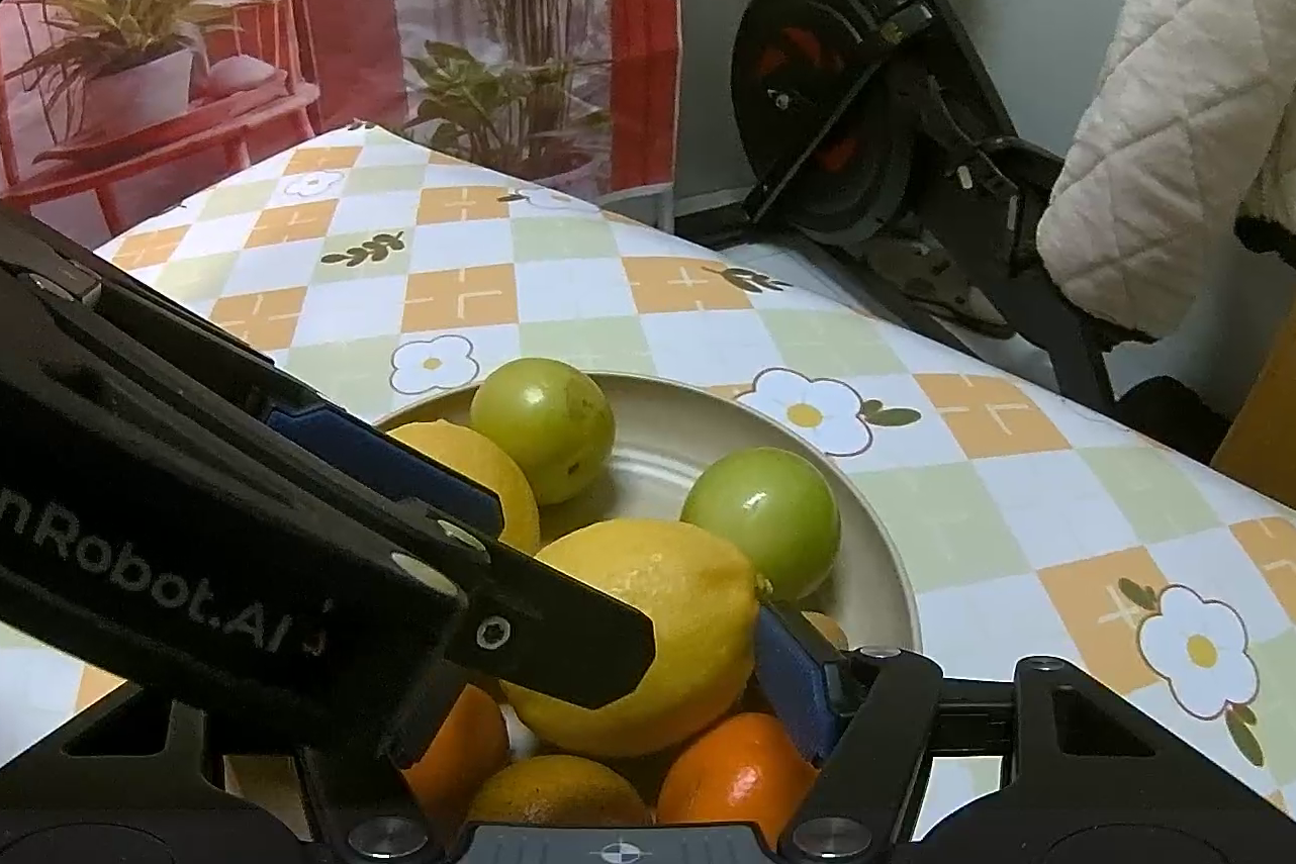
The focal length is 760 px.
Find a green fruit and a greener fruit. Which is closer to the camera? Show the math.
Green fruit: pixel (766, 498), depth ≈ 20.0 cm
Greener fruit: pixel (542, 411), depth ≈ 22.8 cm
Depths: 20.0 < 22.8
Closer to the camera: green fruit
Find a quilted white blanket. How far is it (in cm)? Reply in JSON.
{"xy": [1199, 87], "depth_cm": 38.9}
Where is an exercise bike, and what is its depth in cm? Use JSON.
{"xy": [873, 119], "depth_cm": 99.5}
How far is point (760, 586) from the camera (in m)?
0.155
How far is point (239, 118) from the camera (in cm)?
80.0
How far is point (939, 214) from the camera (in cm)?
99.6
